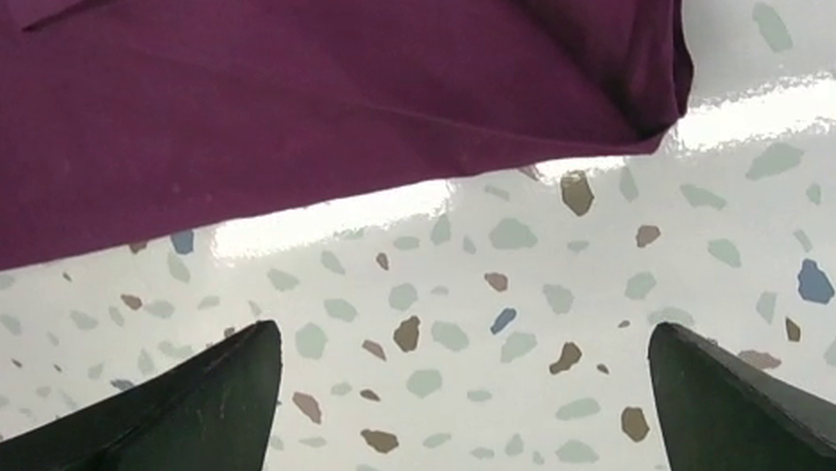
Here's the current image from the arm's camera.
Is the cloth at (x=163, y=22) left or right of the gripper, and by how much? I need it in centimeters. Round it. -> Left 12 cm
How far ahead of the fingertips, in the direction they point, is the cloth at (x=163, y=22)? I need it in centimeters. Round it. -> Approx. 16 cm
